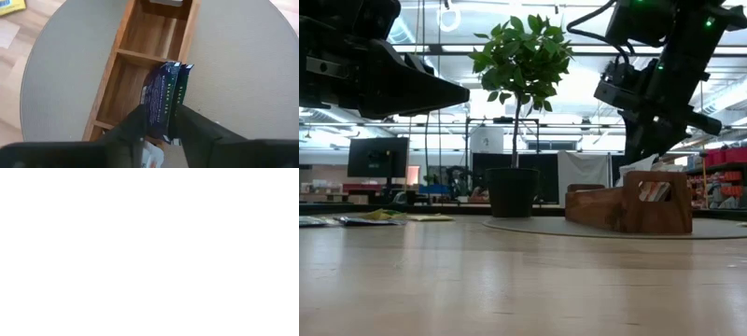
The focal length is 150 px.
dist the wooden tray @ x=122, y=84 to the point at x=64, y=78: 3.6 in
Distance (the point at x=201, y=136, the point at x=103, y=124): 4.2 in
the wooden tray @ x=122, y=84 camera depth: 7.6 in
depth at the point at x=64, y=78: 8.5 in
